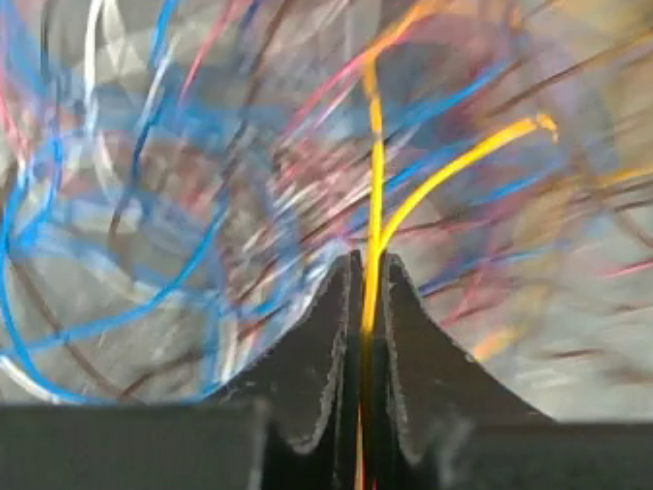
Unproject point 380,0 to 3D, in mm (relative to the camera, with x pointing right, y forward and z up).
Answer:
(18, 247, 82)

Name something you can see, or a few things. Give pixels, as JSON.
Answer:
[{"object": "yellow cable", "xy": [378, 148]}]

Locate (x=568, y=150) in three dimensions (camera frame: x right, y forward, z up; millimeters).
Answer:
(92, 280, 36)

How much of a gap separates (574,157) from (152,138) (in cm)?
15.5

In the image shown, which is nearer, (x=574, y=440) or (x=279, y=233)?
(x=574, y=440)

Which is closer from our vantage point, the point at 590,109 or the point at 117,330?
the point at 117,330

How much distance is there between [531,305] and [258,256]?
4.23 inches

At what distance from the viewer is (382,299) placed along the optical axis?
0.383 ft

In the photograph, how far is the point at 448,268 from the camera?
269 mm

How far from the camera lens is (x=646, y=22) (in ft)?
0.932

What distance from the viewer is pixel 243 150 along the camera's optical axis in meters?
0.239

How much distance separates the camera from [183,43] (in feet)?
0.757

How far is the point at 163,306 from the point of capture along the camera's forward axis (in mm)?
239

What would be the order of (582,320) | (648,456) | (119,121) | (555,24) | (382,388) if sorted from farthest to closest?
(582,320) → (555,24) → (119,121) → (382,388) → (648,456)

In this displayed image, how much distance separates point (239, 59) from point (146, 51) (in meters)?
0.028

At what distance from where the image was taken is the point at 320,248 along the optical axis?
0.251m

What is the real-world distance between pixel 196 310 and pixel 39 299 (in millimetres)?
45

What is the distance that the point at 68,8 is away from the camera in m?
0.221
